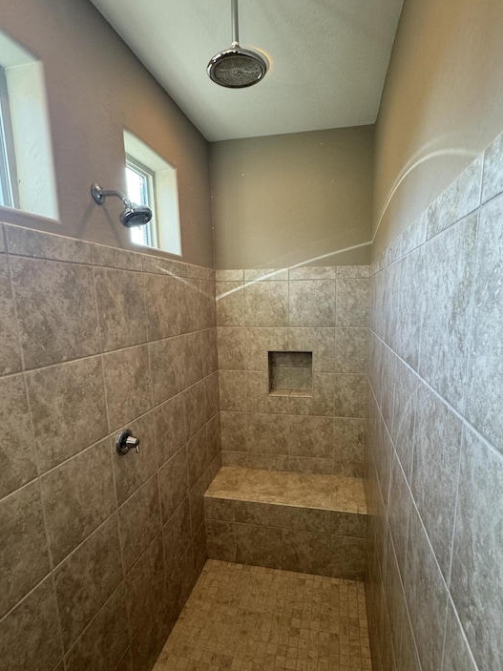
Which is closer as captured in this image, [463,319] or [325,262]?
[463,319]

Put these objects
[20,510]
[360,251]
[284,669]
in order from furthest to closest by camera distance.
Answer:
[360,251]
[284,669]
[20,510]

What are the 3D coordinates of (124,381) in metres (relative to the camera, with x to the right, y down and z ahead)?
(-0.49, 0.18, 1.27)

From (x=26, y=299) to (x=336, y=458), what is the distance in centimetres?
198

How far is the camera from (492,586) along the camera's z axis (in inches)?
14.4

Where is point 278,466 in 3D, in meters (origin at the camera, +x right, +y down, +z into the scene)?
(0.20, 0.95, 2.27)

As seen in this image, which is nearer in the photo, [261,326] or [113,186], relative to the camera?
[113,186]

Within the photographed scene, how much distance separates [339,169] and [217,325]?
127cm

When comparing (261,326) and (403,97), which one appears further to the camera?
(261,326)

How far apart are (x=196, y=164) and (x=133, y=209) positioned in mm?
1041

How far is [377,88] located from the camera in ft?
5.43

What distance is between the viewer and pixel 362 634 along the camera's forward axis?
1.50m

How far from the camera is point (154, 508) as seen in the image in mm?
1435

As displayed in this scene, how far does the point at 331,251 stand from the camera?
212cm

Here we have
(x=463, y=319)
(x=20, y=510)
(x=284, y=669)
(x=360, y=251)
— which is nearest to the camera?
(x=463, y=319)

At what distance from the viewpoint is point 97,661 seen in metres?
1.07

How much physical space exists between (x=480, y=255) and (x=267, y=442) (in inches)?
80.0

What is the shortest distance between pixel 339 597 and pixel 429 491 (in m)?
1.60

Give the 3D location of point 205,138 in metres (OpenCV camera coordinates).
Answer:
(-0.28, -1.25, 2.19)

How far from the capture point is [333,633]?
1.51 metres

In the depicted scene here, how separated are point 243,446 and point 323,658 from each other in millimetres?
1208

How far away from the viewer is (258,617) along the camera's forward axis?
63.9 inches

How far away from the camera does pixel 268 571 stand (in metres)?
1.93
